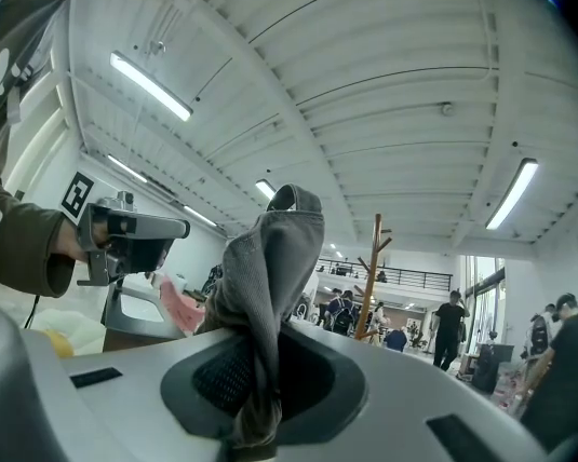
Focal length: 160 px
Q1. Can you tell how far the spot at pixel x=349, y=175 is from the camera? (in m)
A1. The depth is 2.13 m.

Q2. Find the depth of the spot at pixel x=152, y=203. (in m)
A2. Somewhere near 3.90 m.

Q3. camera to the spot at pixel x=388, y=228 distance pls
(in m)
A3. About 2.93 m.

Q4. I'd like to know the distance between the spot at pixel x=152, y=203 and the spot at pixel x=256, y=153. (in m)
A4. Roughly 3.97 m.

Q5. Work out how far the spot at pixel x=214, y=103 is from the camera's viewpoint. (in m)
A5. 1.53 m from the camera.

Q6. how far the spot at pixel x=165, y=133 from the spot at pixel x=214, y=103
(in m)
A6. Roughly 1.19 m.

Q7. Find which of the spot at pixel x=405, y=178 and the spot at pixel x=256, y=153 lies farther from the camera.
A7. The spot at pixel x=256, y=153, it's more distant.

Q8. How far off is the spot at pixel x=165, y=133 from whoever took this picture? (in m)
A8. 1.99 m, roughly.

